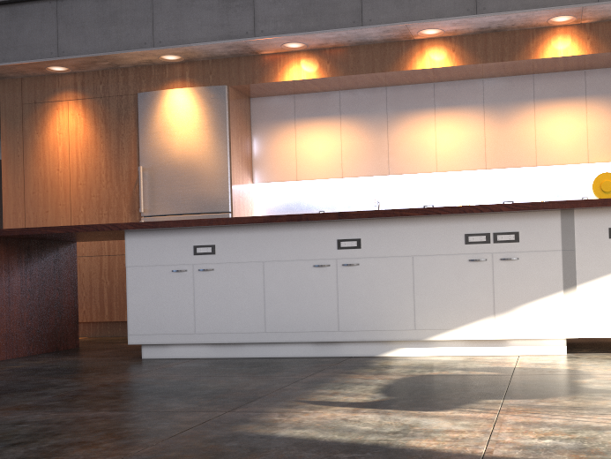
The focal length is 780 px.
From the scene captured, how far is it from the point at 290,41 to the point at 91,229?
2.76 m

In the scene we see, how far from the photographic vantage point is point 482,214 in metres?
4.93

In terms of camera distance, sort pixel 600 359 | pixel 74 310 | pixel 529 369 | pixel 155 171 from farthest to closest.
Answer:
pixel 155 171, pixel 74 310, pixel 600 359, pixel 529 369

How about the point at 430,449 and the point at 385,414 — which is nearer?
the point at 430,449

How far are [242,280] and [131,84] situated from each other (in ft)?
11.6

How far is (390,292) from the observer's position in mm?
5090

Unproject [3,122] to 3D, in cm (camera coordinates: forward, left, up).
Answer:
(857, 314, 111)

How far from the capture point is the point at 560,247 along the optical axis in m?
4.77

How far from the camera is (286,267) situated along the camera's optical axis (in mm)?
5320

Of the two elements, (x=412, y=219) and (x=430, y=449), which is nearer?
(x=430, y=449)

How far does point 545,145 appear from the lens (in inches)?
291

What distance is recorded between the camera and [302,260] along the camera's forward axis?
17.3ft

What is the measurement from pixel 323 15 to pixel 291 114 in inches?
54.6

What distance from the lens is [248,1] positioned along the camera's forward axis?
7.26m

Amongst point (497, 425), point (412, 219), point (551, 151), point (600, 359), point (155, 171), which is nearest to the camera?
point (497, 425)

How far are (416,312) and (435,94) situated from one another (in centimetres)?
335

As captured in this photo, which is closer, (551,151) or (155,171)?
(551,151)

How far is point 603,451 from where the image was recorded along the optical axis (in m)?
2.21

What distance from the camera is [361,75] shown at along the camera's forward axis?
746 centimetres

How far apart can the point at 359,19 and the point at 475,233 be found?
2.80m

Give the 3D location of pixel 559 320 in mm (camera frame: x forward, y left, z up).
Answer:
(4752, -1589, -570)

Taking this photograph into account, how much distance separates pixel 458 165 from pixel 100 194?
3621 millimetres

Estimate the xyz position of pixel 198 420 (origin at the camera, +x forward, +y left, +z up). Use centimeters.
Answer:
(306, 41, -74)
